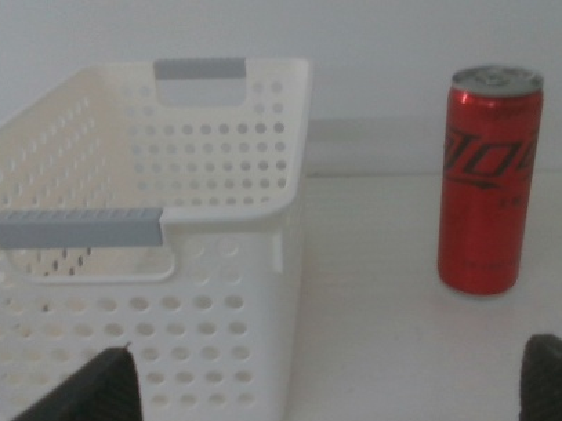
Question: If the gripper moved sideways into the red can at x=496, y=94, which side of the gripper, left or right, would lead into the contact, as the camera sees it?
[A] right [B] left
Answer: A

Question: Scanning the camera image from right to left, does the red can at x=496, y=94 show up later than the gripper?
[A] yes [B] no
Answer: B

